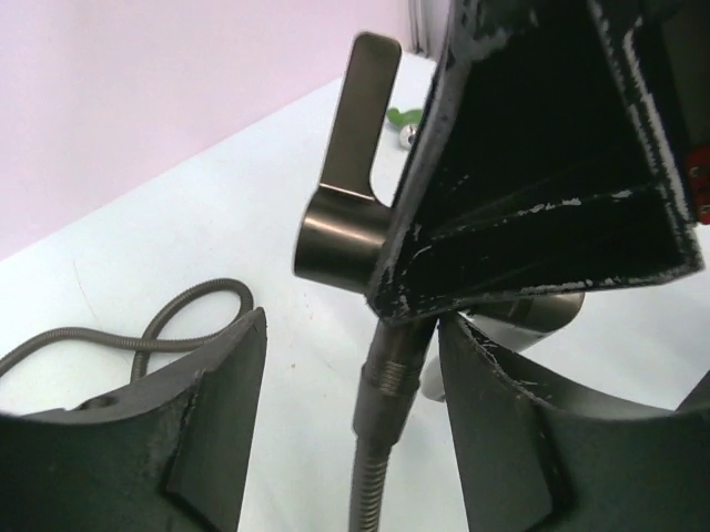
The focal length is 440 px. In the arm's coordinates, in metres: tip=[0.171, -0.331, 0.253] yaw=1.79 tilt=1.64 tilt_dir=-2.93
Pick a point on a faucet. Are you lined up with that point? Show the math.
Faucet: pixel (338, 234)
Spot straight below the gripper: (353, 320)
Error right in the picture ≈ 0.002 m
Error up in the picture ≈ 0.008 m
Picture right, in the arm's axes = (cos(yaw), sin(yaw)) = (cos(1.79), sin(1.79)) = (-0.217, 0.976)
Picture up, in the arm's axes = (-sin(yaw), cos(yaw)) = (-0.976, -0.217)
Move = error right × picture right + error up × picture up = 0.002 × (-0.217, 0.976) + 0.008 × (-0.976, -0.217) = (-0.008, 0.000) m
Goal = tip + move = (0.171, -0.331) + (-0.008, 0.000) = (0.163, -0.331) m
Length of the move = √((-0.008)² + 0.000²) = 0.008 m
Lined up (within 0.02 m)? 0.008 < 0.02, so yes
